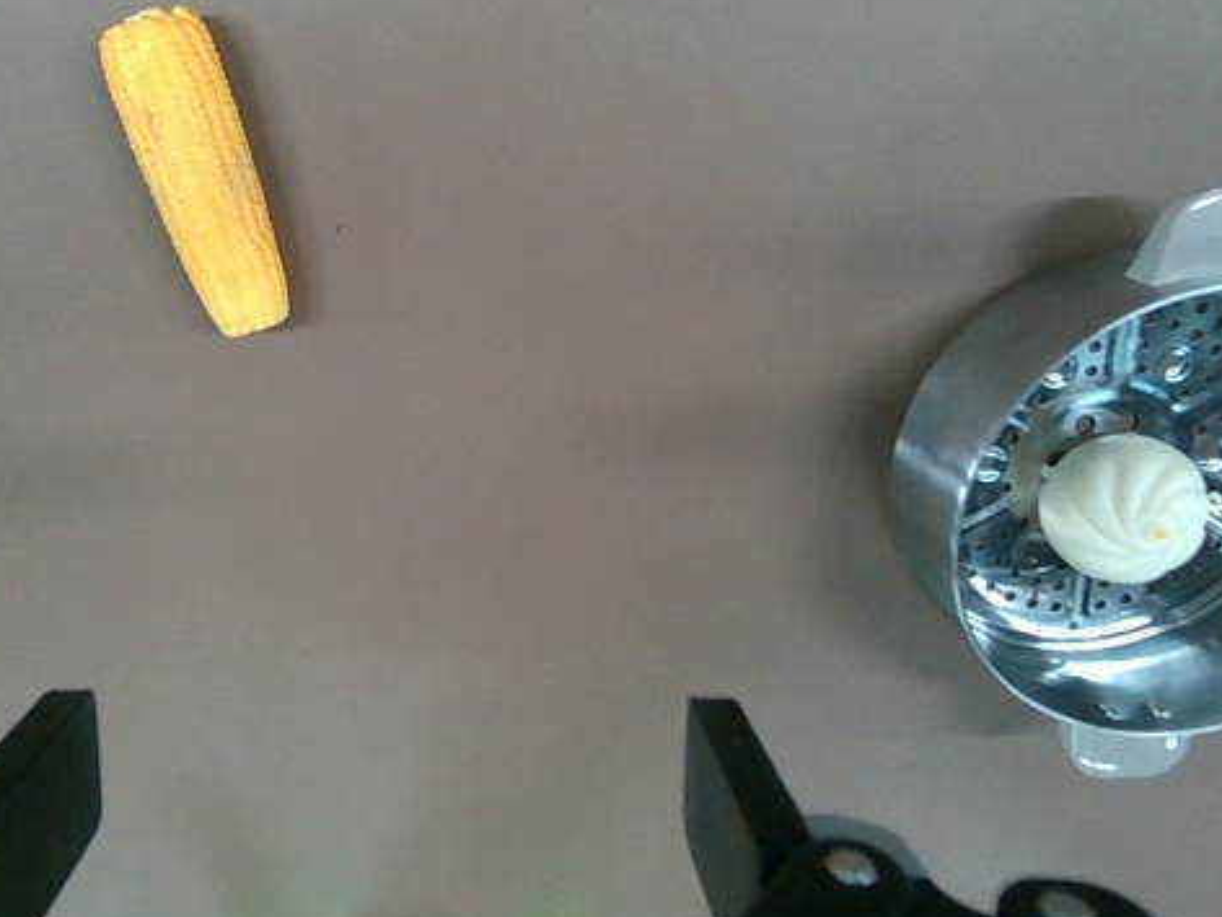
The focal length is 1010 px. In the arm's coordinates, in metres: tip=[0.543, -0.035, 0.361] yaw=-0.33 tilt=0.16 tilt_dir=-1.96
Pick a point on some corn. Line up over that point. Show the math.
Corn: pixel (164, 73)
Where the gripper would land: (445, 276)
Gap right in the picture ≈ -0.120 m
Gap up in the picture ≈ 0.101 m
Picture right, in the arm's axes = (cos(yaw), sin(yaw)) = (cos(-0.33), sin(-0.33)) = (0.946, -0.324)
Picture up, in the arm's axes = (-sin(yaw), cos(yaw)) = (0.324, 0.946)
Move = gap right × picture right + gap up × picture up = -0.120 × (0.946, -0.324) + 0.101 × (0.324, 0.946) = (-0.081, 0.134) m
New position = tip + move = (0.543, -0.035) + (-0.081, 0.134) = (0.462, 0.099) m
Length of the move = √((-0.081)² + 0.134²) = 0.157 m
Lined up before moving (within 0.02 m)? 0.157 ≥ 0.02, so no
